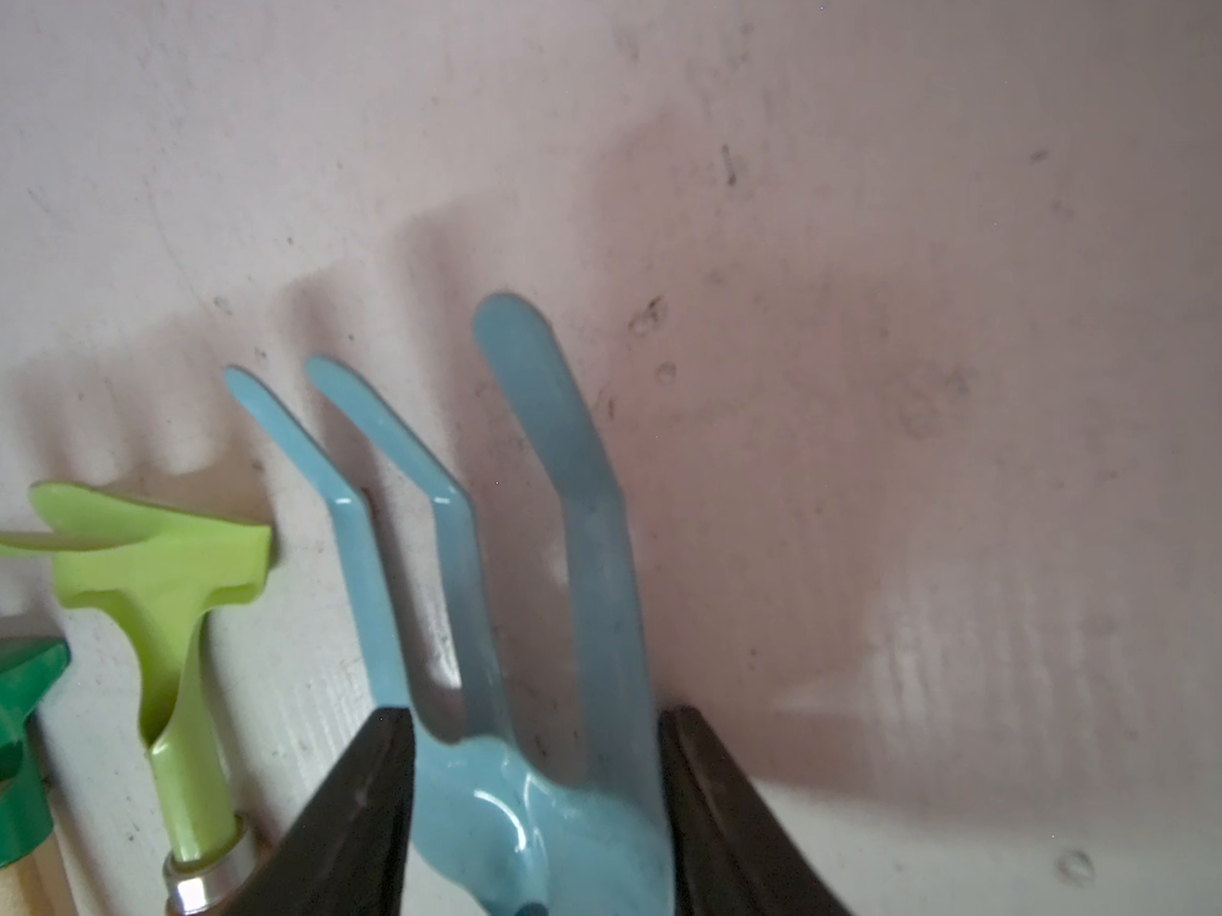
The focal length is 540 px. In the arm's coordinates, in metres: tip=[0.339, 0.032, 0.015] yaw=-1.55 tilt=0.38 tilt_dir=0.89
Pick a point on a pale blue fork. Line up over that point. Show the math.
Pale blue fork: pixel (532, 841)
Going straight down, the gripper lands at: (563, 706)
Error right in the image ≈ -0.004 m
Error up in the image ≈ -0.024 m
Image right, in the arm's axes = (cos(yaw), sin(yaw)) = (cos(-1.55), sin(-1.55)) = (0.021, -1.000)
Image up, in the arm's axes = (-sin(yaw), cos(yaw)) = (1.000, 0.021)
Move = error right · image right + error up · image up = -0.004 · (0.021, -1.000) + (-0.024) · (1.000, 0.021) = (-0.024, 0.003) m
New position = tip + move = (0.339, 0.032) + (-0.024, 0.003) = (0.315, 0.035) m
Distance to move = √((-0.024)² + 0.003²) = 0.024 m
Lined up to begin with (within 0.02 m)? 0.024 ≥ 0.02, so no
